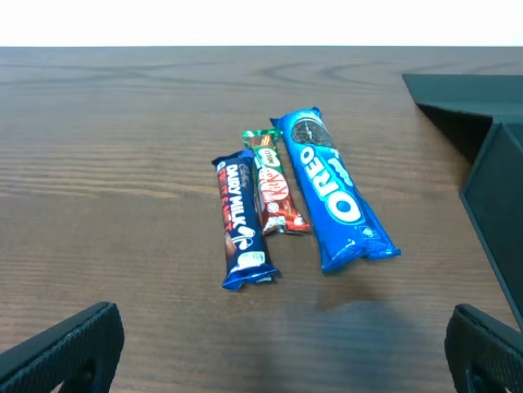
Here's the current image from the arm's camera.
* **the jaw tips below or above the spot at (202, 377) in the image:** above
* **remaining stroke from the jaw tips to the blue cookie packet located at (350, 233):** 14.6 centimetres
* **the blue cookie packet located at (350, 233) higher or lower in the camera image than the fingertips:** higher
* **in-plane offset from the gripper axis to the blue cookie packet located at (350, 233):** right: 5.0 centimetres and down: 6.2 centimetres
